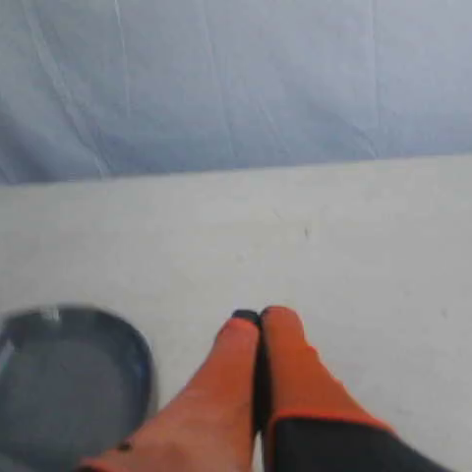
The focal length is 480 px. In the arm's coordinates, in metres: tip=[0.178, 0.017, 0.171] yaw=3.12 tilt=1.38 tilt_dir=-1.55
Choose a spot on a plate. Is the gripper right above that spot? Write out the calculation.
Plate: pixel (132, 369)
Spot straight below the gripper: below the picture
Offset right in the picture: about -0.141 m
Offset up in the picture: about 0.185 m
Picture right, in the arm's axes = (cos(yaw), sin(yaw)) = (cos(3.12), sin(3.12)) = (-1.000, 0.022)
Picture up, in the arm's axes = (-sin(yaw), cos(yaw)) = (-0.022, -1.000)
Move = offset right * picture right + offset up * picture up = -0.141 * (-1.000, 0.022) + 0.185 * (-0.022, -1.000) = (0.137, -0.188) m
Target = tip + move = (0.178, 0.017) + (0.137, -0.188) = (0.315, -0.171) m
Distance to move = sqrt(0.137^2 + (-0.188)^2) = 0.233 m
Lined up (within 0.02 m)? 0.233 >= 0.02, so no
